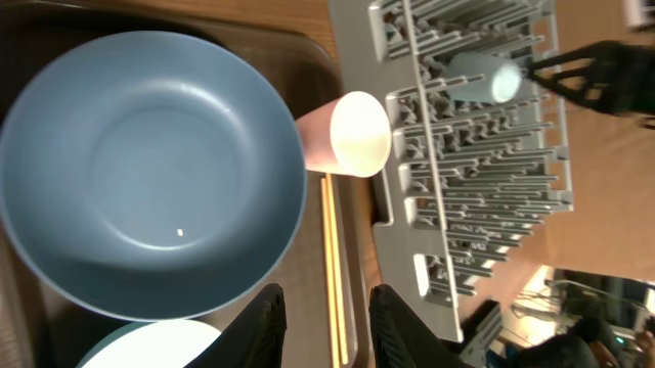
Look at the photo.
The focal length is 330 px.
sideways offset the small pink cup vs gripper
(in centimeters)
1.4 cm right

What is the remaining forward travel for the fingers to reach the small pink cup? (in centimeters)
23.8 cm

Would you need to slide right to line up with the tray at <51, 331>?
no

Tell me the along-axis distance from the gripper's tips to the tray at <51, 331>. (in centimeters)
8.4 cm

From what the wrist cam shows, up or down to be dead-on the tray at <51, 331>?
down

